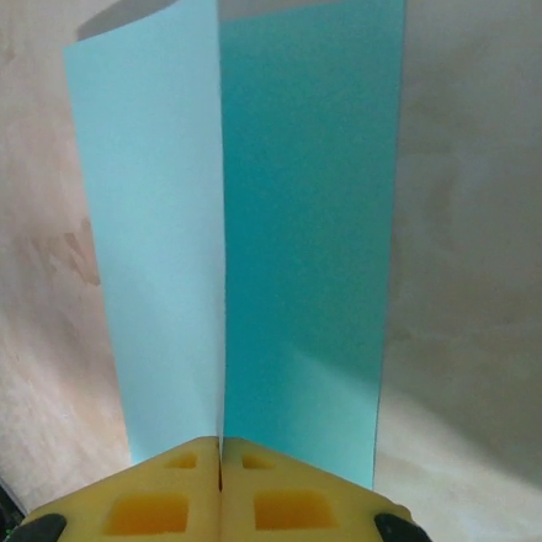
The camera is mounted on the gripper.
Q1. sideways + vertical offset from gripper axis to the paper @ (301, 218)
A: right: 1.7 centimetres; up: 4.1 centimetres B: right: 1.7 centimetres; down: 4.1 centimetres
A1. A

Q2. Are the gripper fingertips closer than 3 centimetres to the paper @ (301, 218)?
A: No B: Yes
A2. A

